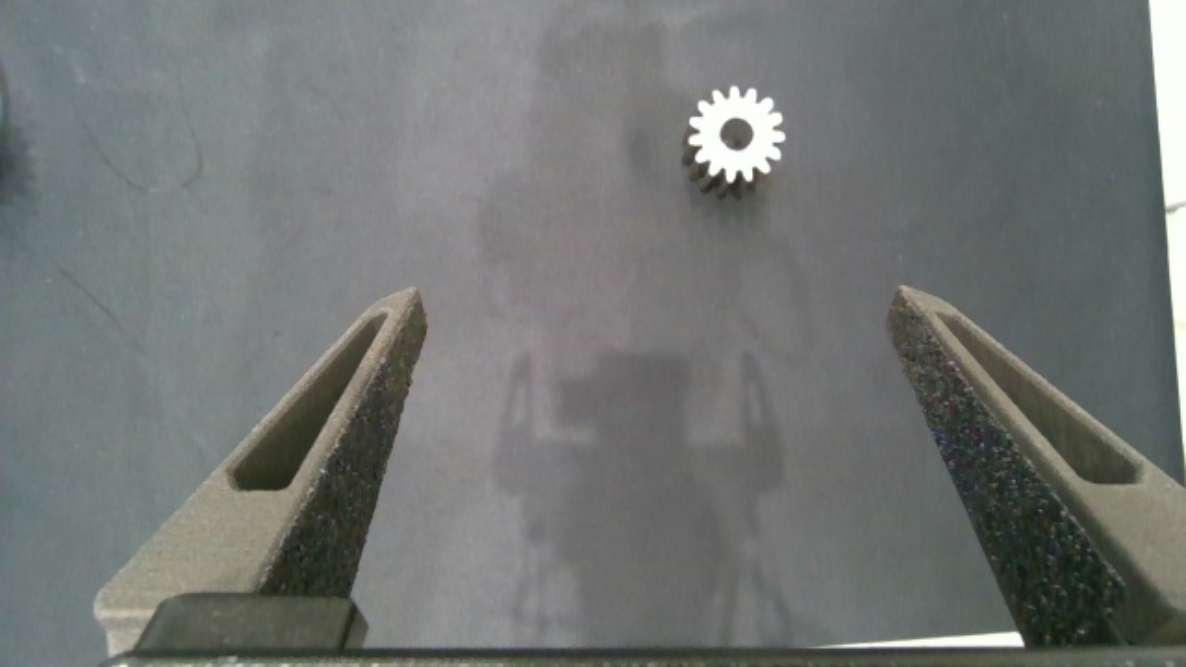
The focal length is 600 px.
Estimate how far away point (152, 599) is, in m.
0.06
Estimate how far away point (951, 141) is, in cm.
28.4
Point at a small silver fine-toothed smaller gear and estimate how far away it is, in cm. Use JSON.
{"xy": [734, 138], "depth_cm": 26.9}
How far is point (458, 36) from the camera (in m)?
0.28
